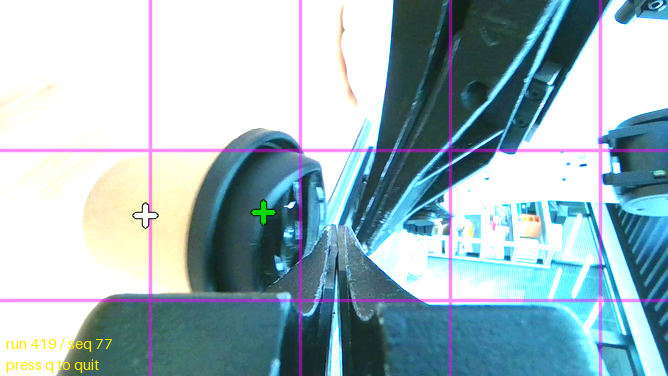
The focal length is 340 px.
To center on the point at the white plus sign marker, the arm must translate left.
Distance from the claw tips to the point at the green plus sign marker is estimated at 0.042 meters.
